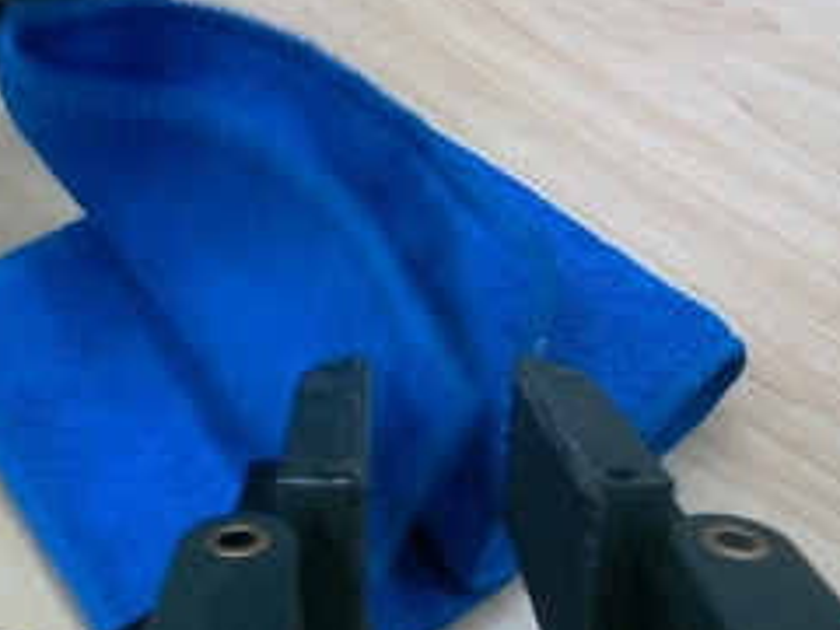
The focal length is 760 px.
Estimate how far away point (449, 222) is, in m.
0.151
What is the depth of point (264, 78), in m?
0.153
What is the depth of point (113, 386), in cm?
17.5
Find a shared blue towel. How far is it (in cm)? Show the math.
Position in the image: (299, 236)
Edges: (90, 617), (420, 122)
Apparent size = sqrt((420 - 90)^2 + (617 - 122)^2) = 595 px
Real size: about 11.6 cm
Distance from the camera = focal length * real size / apparent size = 760 * 11.6 / 595 = 14.8 cm
